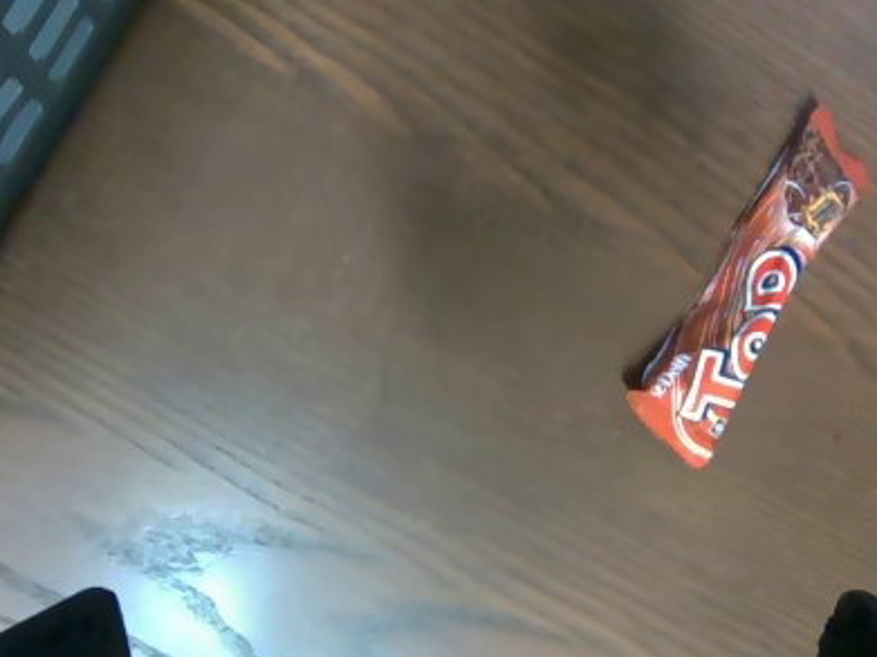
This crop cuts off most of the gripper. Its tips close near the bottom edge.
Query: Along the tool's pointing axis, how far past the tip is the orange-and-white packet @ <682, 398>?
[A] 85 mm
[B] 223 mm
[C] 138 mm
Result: B
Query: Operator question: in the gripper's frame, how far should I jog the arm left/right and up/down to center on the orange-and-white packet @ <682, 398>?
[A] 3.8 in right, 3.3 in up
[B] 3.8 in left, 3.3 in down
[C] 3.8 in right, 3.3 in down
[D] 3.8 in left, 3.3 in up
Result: C
